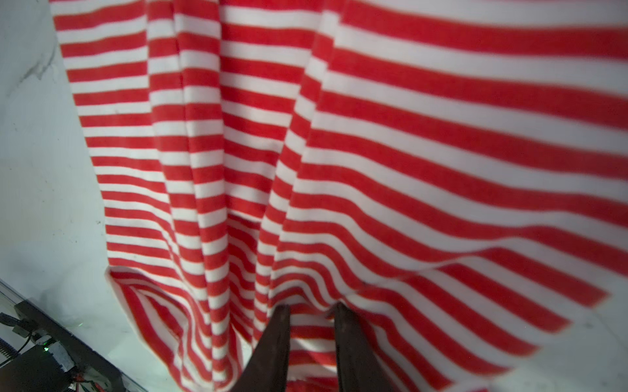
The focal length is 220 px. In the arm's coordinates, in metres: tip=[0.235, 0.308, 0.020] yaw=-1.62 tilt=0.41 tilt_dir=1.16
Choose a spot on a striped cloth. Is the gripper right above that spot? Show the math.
Striped cloth: pixel (378, 155)
Going straight down, the gripper lands at: (311, 317)
Error right in the image ≈ 0.022 m
Error up in the image ≈ 0.067 m
Image right, in the arm's axes = (cos(yaw), sin(yaw)) = (cos(-1.62), sin(-1.62)) = (-0.049, -0.999)
Image up, in the arm's axes = (-sin(yaw), cos(yaw)) = (0.999, -0.049)
Move = error right × image right + error up × image up = 0.022 × (-0.049, -0.999) + 0.067 × (0.999, -0.049) = (0.066, -0.025) m
Goal = tip + move = (0.235, 0.308) + (0.066, -0.025) = (0.301, 0.283) m
Length of the move = √(0.066² + (-0.025)²) = 0.071 m
Lined up (within 0.02 m)? 0.071 ≥ 0.02, so no
